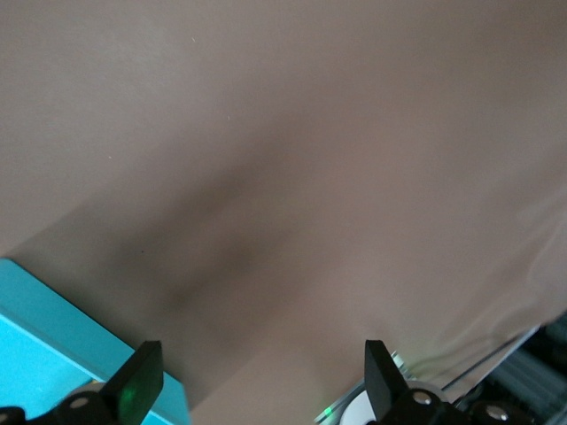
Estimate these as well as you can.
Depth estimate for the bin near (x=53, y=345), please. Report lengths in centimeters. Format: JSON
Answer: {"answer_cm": 33}
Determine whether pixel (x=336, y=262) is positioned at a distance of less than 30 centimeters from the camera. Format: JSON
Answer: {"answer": false}
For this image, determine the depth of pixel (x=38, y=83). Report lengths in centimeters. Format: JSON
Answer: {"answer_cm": 36}
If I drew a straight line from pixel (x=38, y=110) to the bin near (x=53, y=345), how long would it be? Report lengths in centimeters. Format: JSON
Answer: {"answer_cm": 24}
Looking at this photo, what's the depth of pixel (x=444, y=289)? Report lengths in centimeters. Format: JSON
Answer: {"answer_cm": 64}
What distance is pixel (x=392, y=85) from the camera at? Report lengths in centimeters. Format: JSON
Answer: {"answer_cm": 49}
